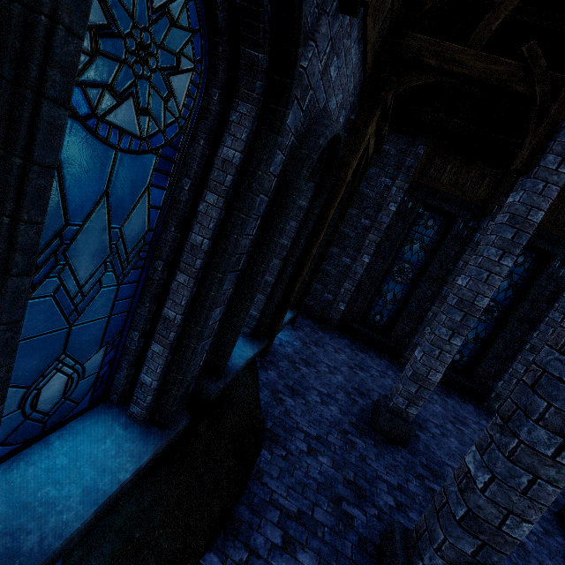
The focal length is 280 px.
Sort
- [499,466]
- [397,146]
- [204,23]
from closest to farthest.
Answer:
[204,23] → [499,466] → [397,146]

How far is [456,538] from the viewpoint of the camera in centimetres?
266

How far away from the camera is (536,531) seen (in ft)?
16.6

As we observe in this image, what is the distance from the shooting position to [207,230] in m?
2.53

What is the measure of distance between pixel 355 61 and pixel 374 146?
14.1 feet

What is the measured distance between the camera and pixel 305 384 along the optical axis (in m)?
6.40

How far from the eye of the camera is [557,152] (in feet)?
14.8

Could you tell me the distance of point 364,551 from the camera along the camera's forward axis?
345 cm

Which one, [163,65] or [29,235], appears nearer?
[29,235]

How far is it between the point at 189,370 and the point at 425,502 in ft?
14.9

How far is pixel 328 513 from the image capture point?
3.72m

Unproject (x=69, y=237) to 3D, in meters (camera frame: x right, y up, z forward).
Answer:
(-1.39, 0.30, 1.84)

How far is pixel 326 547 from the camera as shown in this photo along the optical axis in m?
3.30

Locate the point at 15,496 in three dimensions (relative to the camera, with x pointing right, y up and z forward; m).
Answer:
(-1.95, -1.57, 2.07)

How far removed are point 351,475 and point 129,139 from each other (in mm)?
5234

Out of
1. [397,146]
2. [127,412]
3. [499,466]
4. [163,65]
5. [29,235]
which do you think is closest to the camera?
[29,235]

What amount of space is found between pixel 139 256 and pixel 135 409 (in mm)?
1692

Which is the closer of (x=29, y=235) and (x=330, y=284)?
(x=29, y=235)

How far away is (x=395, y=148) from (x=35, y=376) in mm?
10591

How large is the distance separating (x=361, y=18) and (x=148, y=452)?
5.65 metres

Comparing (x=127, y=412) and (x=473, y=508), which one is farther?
(x=127, y=412)

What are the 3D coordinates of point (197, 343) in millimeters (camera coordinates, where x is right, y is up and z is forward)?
(-866, -624, 2873)

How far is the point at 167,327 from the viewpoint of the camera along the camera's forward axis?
278 centimetres
